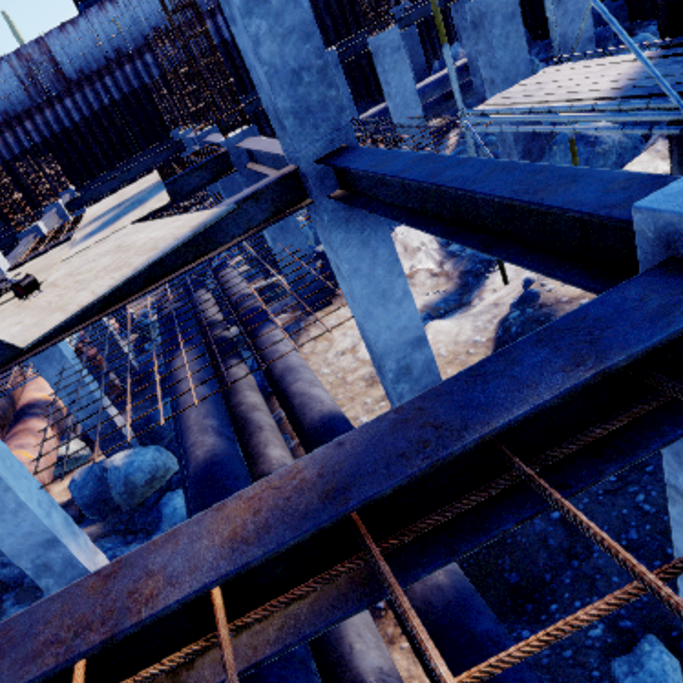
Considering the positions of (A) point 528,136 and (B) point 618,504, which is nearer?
(B) point 618,504

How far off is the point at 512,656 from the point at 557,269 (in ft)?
7.16

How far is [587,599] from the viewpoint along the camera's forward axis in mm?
4999

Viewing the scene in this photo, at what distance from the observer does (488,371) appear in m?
1.84

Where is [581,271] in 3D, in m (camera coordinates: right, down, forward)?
(1.10, -0.29, 2.89)

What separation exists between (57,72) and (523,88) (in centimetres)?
2650

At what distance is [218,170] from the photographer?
1088 cm

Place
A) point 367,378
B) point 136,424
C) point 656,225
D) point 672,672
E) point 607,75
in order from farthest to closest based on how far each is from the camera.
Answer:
point 136,424, point 367,378, point 607,75, point 672,672, point 656,225

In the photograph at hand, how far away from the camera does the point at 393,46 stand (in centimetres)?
1594

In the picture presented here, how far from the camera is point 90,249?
756cm

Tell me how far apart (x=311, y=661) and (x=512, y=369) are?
116 inches

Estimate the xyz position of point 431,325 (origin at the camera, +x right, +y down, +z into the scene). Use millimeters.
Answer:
(1356, -162, 9278)

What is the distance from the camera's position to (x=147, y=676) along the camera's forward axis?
4.76 feet

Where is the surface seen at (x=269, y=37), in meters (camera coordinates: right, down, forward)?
(-0.67, -2.63, 5.65)

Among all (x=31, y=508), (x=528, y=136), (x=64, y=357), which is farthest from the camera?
(x=528, y=136)

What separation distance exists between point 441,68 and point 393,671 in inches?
1160

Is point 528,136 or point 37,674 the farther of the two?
point 528,136

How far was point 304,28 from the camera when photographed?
18.8 ft

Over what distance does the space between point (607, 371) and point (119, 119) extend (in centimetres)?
2967

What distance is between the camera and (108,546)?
30.7 ft

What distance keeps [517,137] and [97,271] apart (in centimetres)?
905

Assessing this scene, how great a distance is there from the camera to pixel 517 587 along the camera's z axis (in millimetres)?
5618

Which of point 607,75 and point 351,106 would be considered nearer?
point 607,75
